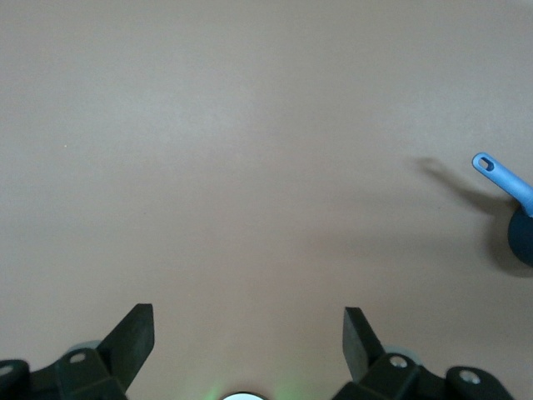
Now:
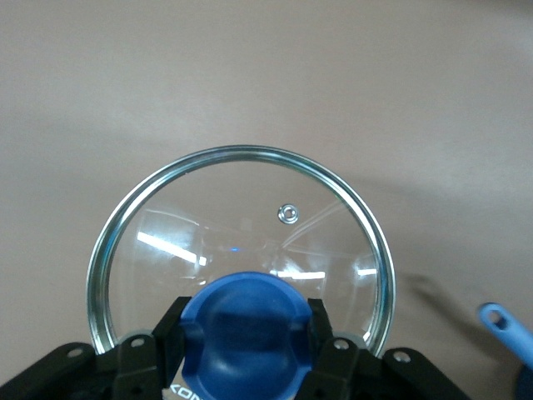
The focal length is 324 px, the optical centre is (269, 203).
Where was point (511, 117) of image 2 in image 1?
[479, 26]
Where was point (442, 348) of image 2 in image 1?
[452, 212]
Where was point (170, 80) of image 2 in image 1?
[221, 36]
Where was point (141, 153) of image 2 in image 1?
[206, 96]
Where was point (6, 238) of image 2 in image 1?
[108, 180]
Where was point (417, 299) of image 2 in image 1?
[428, 176]
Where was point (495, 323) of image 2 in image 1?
[485, 168]
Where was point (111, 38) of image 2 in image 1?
[172, 11]
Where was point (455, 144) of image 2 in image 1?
[440, 53]
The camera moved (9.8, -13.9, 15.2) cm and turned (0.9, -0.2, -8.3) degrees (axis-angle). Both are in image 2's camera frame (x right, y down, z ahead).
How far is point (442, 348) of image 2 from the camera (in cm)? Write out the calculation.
Same point in image 1: (452, 212)
Lens distortion: small
Corrected for the turn = (452, 212) rotated by (-0.9, 0.2, 8.3) degrees = (450, 244)
Parallax in y = 244 − 348 = -104 px
Pixels from centre = 244 − 203 = 41 px
Depth = (focal length × move down − pixels from centre × move ahead) / parallax = (324 × (-13.9) − 41 × 15.2) / (-104) = (-4503.6 − 623.2) / (-104) = -5126.8 / (-104) = 49.3 cm
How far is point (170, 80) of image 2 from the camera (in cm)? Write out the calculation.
Same point in image 1: (221, 36)
Lens distortion: small
Corrected for the turn = (221, 36) rotated by (-0.9, 0.2, 8.3) degrees = (247, 37)
Parallax in x = 247 − 170 = 77 px
Pixels from centre = 247 − 269 = -22 px
Depth = (focal length × move right − pixels from centre × move ahead) / parallax = (324 × 9.8 − (-22) × 15.2) / 77 = (3175.2 − (-334.4)) / 77 = 3509.6 / 77 = 45.6 cm
